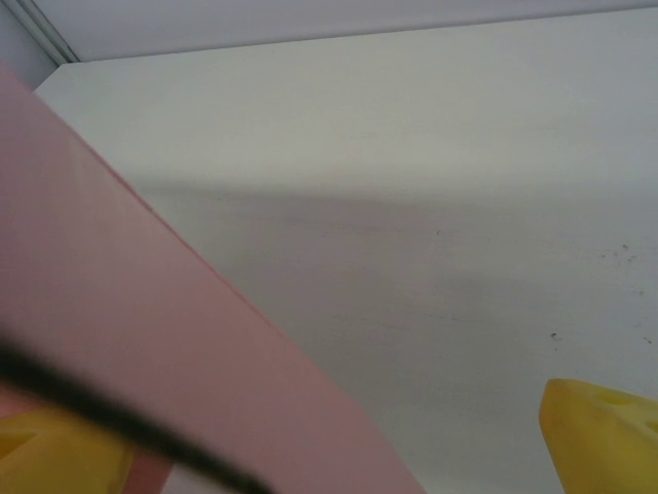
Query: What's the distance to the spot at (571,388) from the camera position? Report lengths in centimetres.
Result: 8.4 cm
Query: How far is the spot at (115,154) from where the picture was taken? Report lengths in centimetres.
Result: 43.3 cm
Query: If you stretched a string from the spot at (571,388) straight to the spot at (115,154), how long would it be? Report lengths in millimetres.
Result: 468 mm
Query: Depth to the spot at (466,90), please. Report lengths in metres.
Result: 0.351 m
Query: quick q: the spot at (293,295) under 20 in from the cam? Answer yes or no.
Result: Yes
